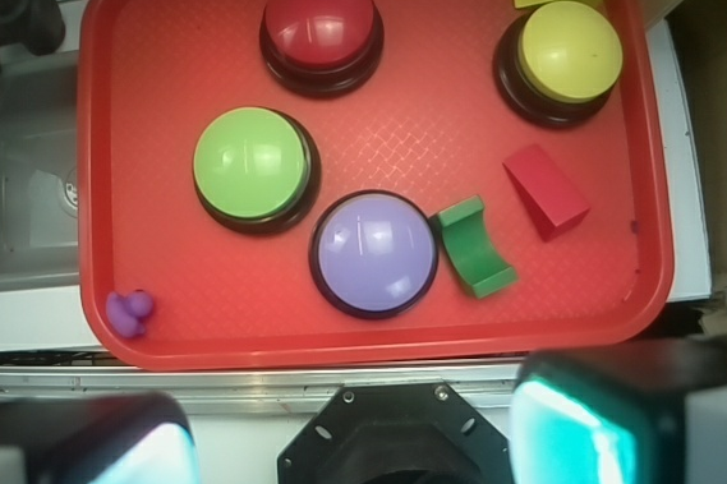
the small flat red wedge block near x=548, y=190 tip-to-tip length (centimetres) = 6.5
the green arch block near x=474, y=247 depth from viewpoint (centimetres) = 29.2
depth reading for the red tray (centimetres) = 30.6
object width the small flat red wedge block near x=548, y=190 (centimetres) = 3.5
